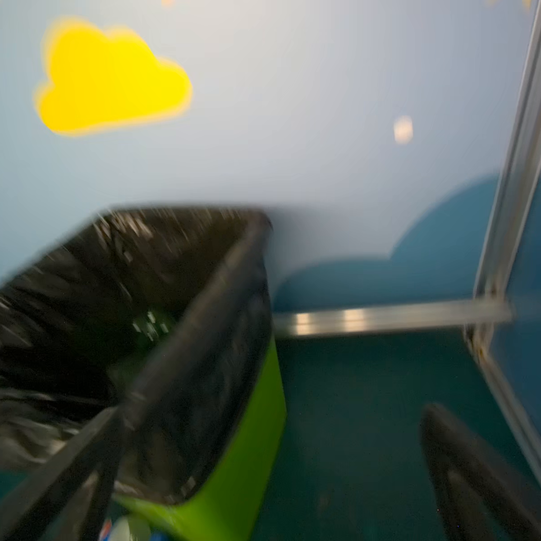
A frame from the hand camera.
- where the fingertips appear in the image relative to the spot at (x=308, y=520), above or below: above
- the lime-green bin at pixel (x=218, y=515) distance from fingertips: 0.363 meters
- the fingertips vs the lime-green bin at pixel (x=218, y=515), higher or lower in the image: higher
